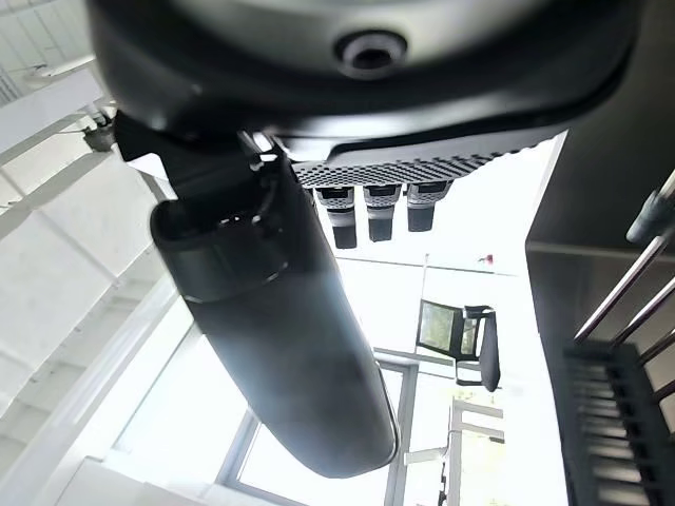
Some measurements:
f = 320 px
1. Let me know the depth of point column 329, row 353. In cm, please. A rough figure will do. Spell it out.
Seven centimetres.
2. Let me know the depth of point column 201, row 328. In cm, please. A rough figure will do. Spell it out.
Seven centimetres.
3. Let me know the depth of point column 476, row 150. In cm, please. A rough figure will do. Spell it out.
Six centimetres.
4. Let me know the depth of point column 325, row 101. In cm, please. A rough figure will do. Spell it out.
Five centimetres.
